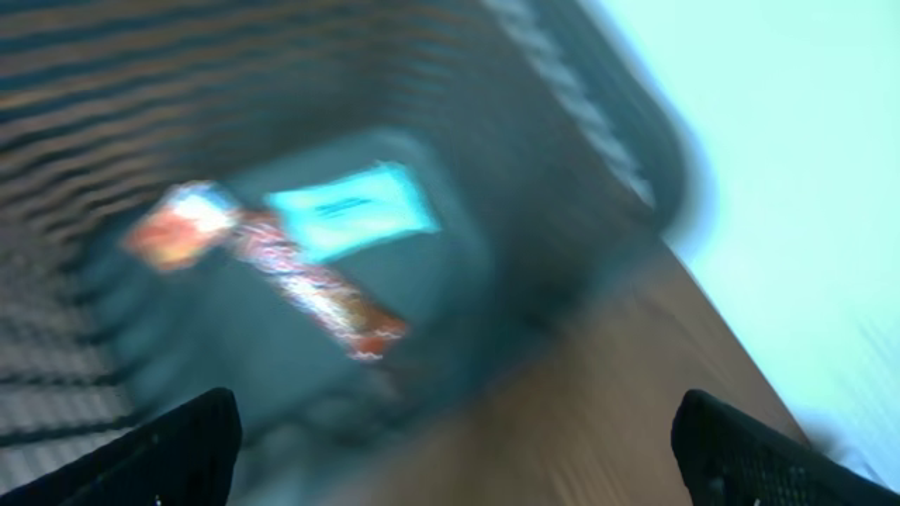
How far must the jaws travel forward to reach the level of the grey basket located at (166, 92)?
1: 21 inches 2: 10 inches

2: 10 inches

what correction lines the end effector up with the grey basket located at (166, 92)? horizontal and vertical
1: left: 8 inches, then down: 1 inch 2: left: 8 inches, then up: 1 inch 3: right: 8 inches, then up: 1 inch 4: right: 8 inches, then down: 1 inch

2: left: 8 inches, then up: 1 inch

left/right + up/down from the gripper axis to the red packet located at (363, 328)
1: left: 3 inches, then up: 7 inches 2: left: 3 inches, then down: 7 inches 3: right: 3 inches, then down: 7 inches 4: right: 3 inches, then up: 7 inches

2: left: 3 inches, then down: 7 inches

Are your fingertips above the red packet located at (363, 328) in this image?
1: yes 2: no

2: no

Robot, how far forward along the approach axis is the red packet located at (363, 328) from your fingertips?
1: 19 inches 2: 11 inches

2: 11 inches

